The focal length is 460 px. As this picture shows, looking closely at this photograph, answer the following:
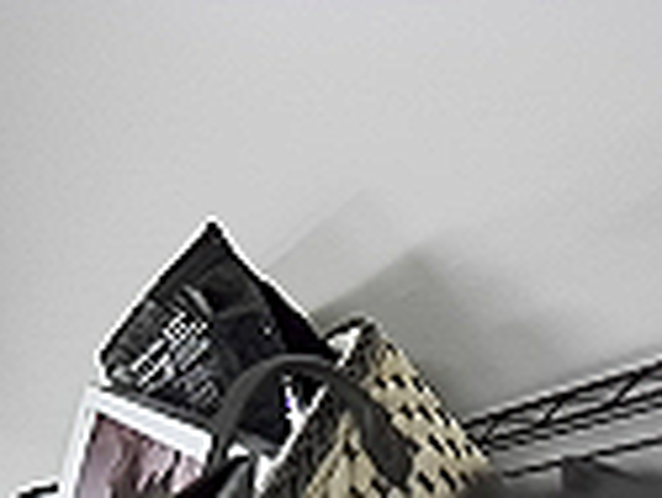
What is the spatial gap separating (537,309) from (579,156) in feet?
0.43

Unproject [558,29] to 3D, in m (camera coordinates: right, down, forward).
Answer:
(0.151, -0.145, 0.303)

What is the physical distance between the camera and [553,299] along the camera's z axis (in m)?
0.38

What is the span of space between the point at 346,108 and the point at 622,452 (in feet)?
1.22

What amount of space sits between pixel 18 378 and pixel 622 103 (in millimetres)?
1051

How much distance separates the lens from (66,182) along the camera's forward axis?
1.936ft

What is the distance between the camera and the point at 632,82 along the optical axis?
295 millimetres

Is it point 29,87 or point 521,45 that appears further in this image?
point 29,87

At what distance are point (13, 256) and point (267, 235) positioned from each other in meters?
0.48

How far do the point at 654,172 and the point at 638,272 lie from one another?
7.7 centimetres

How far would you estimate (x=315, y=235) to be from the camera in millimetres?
458

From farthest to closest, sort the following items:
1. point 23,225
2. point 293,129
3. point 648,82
point 23,225, point 293,129, point 648,82

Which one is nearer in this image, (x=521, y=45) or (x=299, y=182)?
(x=521, y=45)

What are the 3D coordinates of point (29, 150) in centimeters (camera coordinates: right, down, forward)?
(-38.9, -12.6, 59.9)

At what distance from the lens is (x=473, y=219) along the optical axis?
381 mm

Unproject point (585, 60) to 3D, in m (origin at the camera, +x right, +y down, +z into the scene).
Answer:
(0.168, -0.124, 0.303)

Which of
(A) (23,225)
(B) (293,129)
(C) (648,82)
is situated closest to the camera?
(C) (648,82)

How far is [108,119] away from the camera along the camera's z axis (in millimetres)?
519

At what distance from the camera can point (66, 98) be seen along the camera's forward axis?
1.760 ft

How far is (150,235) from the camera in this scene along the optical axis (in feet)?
1.84

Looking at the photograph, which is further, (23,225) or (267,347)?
(23,225)

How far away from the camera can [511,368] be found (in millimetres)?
421

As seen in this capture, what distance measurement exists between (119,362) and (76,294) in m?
0.32
